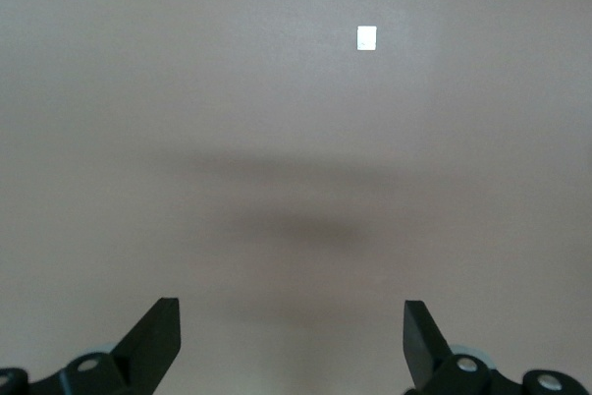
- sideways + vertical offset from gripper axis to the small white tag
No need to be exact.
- The move is 76mm to the right and 203mm up.
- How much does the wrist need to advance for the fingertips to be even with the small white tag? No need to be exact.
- About 356mm along the axis.
